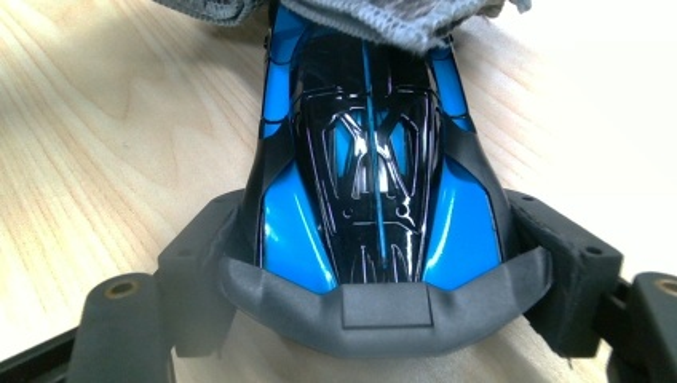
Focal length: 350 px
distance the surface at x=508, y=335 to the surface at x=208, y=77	5.6 in
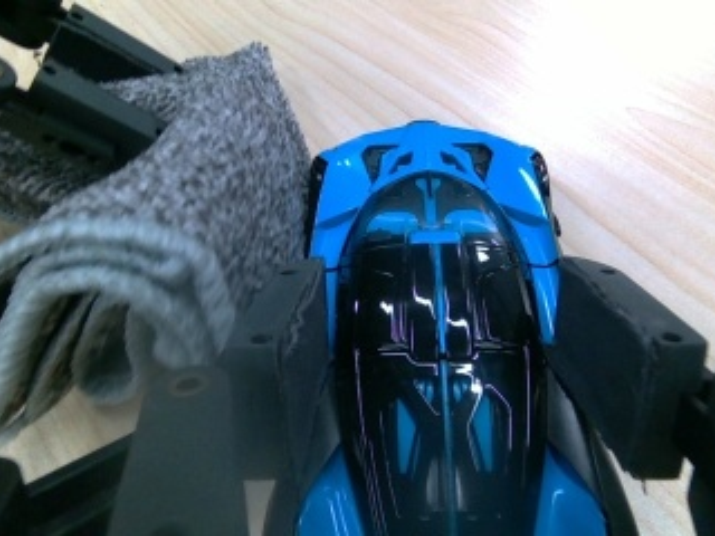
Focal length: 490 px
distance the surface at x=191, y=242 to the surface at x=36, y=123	2.5 in
